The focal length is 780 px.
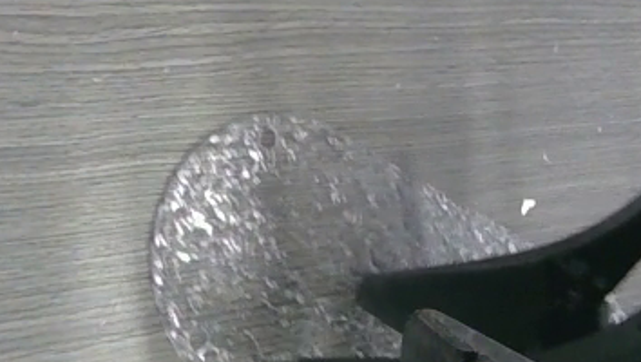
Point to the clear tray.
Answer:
(261, 238)

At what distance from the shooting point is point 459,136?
1.251 ft

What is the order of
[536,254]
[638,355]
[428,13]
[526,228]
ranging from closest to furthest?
[638,355] < [536,254] < [428,13] < [526,228]

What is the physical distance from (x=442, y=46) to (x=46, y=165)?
0.196 metres

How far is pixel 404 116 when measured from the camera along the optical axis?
362mm

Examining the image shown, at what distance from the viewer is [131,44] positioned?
286mm

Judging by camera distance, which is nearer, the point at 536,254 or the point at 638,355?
the point at 638,355

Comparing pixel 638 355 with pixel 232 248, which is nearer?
pixel 638 355

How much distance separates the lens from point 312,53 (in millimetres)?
334

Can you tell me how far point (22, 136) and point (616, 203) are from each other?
31.9cm

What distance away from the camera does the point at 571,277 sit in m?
0.299

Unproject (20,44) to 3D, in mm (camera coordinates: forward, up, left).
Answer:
(261, 48, 104)

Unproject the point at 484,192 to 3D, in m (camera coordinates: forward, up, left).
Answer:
(0.389, -0.006, -0.075)

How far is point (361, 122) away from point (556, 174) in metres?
0.125

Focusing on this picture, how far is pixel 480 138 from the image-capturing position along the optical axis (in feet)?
1.278

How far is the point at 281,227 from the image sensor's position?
321 millimetres

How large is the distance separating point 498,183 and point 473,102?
41 mm

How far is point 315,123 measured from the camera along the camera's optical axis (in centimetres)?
33.4
